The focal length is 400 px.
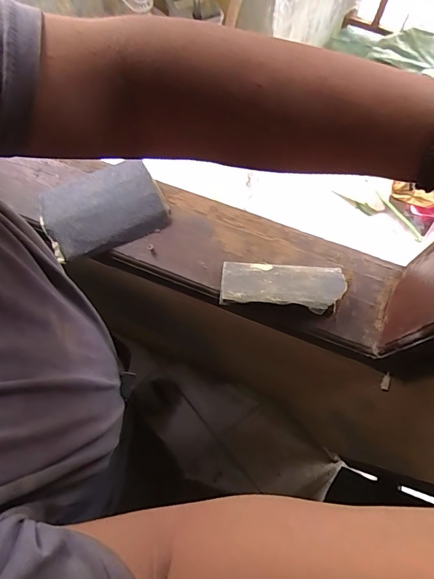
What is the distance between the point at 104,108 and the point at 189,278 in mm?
306

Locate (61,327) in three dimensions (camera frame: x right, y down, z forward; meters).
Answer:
(-0.130, 0.032, 0.336)

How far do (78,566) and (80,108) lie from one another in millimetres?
224

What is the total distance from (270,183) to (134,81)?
4.701ft

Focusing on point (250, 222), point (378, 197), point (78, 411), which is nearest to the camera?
point (78, 411)

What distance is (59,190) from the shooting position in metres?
0.545

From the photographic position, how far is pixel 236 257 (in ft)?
1.651

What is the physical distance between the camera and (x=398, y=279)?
0.488m

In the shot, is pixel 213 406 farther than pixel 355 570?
Yes

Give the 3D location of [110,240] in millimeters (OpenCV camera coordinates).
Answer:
(-137, -63, 514)

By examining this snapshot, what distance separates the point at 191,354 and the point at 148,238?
0.827 meters

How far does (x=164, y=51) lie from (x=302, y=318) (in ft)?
1.079

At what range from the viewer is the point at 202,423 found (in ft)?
4.007

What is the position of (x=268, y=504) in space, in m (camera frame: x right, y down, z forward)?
(0.030, 0.126, 0.234)

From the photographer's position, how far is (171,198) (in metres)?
0.546

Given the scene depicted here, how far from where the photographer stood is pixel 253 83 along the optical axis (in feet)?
0.679

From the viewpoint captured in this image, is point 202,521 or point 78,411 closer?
point 202,521

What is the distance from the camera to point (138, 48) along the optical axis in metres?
0.209

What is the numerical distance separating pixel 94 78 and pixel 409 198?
136.7 cm

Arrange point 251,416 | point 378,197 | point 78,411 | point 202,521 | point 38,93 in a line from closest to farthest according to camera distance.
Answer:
1. point 38,93
2. point 202,521
3. point 78,411
4. point 251,416
5. point 378,197

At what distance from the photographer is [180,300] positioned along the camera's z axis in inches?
36.20

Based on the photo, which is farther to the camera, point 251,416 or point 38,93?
point 251,416

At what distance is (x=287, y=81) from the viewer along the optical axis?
0.681ft
